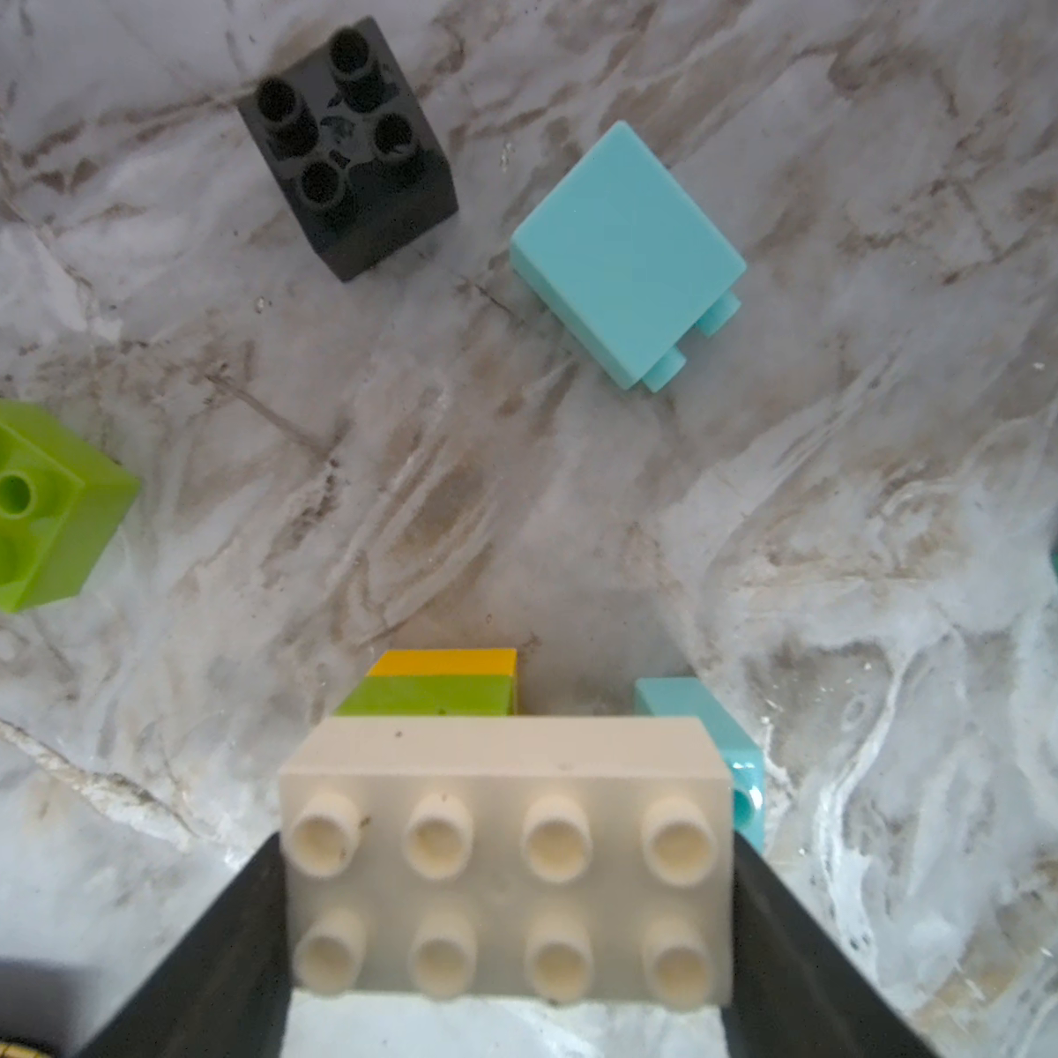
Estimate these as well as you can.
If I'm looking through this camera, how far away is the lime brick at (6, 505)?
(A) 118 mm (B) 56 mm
A
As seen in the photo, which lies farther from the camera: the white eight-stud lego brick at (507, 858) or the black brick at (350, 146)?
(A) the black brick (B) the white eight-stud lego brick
A
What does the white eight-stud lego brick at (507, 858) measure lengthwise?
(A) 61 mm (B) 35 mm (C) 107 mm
A
